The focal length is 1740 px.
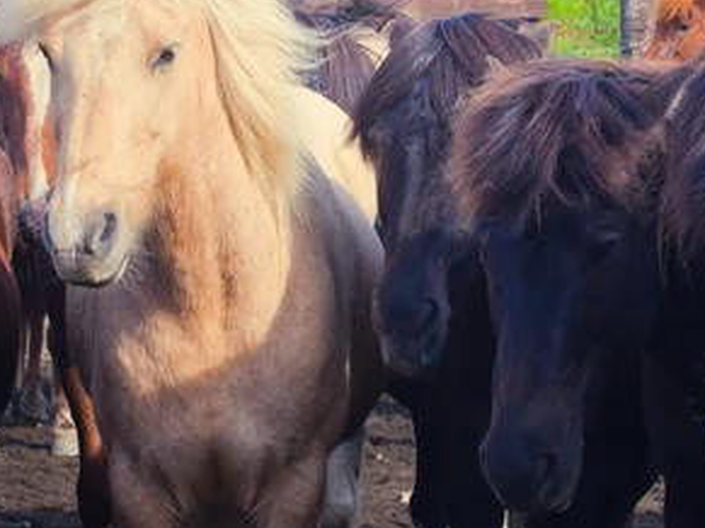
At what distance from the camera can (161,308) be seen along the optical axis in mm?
4424

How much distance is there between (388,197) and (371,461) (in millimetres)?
3978

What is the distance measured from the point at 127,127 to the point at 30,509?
167 inches

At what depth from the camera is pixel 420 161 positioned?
15.7 ft

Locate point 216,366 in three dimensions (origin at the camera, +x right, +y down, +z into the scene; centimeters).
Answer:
(-34, 26, 439)

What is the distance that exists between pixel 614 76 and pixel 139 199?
119 cm

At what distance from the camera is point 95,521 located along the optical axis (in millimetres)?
5792

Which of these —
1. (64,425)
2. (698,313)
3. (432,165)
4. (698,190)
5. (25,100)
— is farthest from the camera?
(64,425)

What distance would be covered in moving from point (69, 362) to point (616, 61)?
239 centimetres

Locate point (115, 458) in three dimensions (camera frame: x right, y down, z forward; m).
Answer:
(-0.60, 0.50, 4.51)

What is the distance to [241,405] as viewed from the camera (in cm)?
441

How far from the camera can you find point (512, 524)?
5.59 metres

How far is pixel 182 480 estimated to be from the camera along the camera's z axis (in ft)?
14.5

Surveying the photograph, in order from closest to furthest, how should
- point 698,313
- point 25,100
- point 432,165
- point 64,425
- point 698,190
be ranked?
point 698,190 → point 698,313 → point 432,165 → point 25,100 → point 64,425

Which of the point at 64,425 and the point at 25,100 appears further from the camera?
the point at 64,425

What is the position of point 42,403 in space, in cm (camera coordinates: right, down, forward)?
(-175, 79, 1005)

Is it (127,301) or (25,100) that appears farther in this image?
(25,100)

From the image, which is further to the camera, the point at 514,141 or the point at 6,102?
the point at 6,102

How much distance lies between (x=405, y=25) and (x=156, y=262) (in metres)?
2.09

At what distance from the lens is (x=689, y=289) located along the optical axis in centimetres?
390

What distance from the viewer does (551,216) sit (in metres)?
3.92

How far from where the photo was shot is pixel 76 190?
12.9 feet

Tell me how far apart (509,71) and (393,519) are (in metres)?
3.66
